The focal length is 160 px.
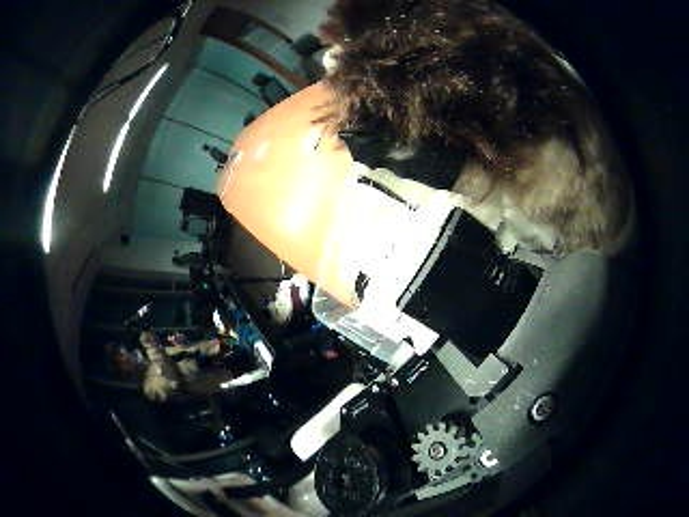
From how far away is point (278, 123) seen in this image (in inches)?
50.31

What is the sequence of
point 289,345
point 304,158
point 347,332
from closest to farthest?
point 347,332 → point 289,345 → point 304,158

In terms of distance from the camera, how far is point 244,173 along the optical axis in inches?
60.27

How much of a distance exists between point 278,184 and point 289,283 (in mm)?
868

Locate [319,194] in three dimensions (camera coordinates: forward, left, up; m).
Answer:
(0.752, 0.097, 0.289)

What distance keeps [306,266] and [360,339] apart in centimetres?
46.2

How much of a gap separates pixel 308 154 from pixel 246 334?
1.130 m

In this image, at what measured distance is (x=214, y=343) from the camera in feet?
2.810

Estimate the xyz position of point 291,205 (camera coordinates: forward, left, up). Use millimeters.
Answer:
(872, 271, 276)

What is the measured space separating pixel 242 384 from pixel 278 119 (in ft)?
7.359

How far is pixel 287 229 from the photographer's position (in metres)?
0.869

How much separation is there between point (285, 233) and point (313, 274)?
0.320 m

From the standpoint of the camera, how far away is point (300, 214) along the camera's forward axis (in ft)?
2.680

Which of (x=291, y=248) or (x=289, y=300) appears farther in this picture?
(x=289, y=300)

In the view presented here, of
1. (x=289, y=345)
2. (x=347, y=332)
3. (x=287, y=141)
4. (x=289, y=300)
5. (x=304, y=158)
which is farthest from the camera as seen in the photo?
(x=289, y=300)

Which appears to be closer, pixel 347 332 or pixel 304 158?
pixel 347 332

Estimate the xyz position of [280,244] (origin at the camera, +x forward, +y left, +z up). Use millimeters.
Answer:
(891, 335, 58)

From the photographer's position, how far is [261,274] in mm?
2496

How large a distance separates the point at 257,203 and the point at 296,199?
0.514 m

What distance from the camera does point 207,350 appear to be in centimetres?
76.8

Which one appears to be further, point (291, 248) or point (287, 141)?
point (287, 141)

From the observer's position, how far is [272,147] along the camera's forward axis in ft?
3.955

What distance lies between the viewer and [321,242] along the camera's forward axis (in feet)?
2.328
